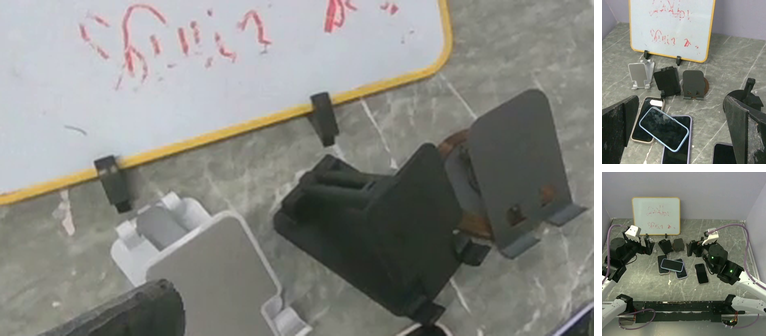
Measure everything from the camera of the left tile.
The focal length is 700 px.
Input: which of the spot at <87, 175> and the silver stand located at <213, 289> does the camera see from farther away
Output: The spot at <87, 175>
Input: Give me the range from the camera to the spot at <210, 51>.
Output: 488 millimeters
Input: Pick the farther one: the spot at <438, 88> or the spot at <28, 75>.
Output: The spot at <438, 88>
